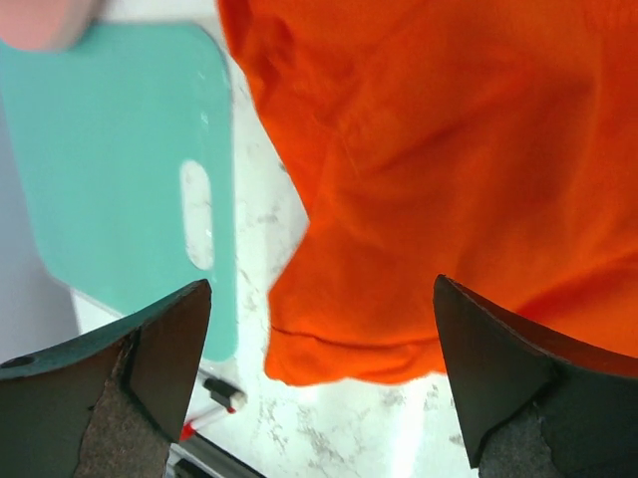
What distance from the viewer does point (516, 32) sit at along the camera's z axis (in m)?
0.137

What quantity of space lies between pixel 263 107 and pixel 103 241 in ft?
0.831

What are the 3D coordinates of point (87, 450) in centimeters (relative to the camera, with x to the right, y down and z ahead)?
(-4.4, 3.9, 7.2)

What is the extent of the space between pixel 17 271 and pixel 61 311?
7.6 centimetres

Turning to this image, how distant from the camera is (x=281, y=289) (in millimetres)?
207

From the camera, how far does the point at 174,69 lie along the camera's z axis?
253 mm

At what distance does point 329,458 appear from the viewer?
29.2 centimetres

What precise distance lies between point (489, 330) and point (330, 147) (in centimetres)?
12.1

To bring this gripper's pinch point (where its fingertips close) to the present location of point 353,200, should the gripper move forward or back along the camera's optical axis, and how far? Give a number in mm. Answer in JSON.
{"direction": "forward", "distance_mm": 42}

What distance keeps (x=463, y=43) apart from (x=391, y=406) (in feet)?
0.675

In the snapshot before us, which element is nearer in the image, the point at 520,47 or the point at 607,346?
the point at 520,47

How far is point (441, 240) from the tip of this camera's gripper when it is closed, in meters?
0.063

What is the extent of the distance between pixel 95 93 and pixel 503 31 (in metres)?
0.298

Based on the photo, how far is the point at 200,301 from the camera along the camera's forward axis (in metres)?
0.136

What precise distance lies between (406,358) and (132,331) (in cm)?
13.5

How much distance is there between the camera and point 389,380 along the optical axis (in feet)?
0.668

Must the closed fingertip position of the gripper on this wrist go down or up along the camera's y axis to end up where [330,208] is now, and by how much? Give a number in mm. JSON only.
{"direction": "up", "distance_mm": 35}

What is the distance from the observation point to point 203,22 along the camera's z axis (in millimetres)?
231

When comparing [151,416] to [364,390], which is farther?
[364,390]

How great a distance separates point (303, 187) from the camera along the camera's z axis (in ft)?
0.712

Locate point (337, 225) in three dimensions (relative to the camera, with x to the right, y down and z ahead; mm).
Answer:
(6, -8, 197)

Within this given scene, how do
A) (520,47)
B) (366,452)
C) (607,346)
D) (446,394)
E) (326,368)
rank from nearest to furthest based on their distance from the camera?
(520,47), (607,346), (326,368), (446,394), (366,452)

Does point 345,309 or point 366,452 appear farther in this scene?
point 366,452

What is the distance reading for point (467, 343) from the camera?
0.368 feet

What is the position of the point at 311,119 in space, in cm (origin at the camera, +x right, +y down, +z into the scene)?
(-0.6, -6.0, 19.3)

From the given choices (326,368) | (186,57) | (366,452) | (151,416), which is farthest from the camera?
(366,452)

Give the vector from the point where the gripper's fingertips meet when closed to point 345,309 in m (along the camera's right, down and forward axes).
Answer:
(0.012, 0.015, 0.041)
